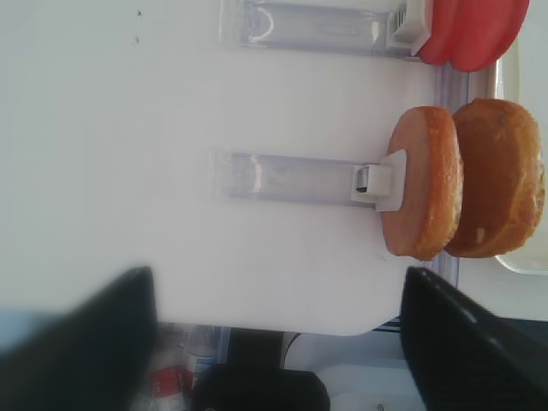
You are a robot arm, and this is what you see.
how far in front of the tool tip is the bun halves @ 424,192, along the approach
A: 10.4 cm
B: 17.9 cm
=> A
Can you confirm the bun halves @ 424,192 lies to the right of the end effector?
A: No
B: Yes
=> B
